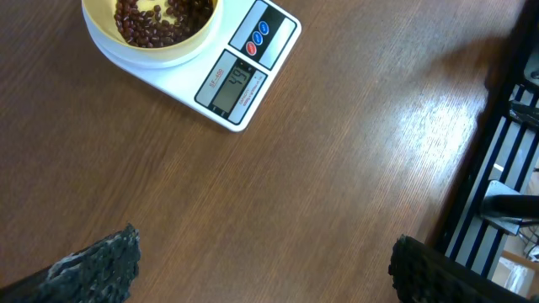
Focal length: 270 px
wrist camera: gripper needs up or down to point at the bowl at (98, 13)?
up

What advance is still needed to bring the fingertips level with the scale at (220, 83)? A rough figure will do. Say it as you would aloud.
twenty-three centimetres

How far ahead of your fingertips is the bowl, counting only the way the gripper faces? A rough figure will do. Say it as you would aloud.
twenty centimetres

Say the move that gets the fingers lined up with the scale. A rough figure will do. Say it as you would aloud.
five centimetres to the left / one centimetre up

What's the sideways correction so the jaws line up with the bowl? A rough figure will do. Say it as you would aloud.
fifteen centimetres to the left

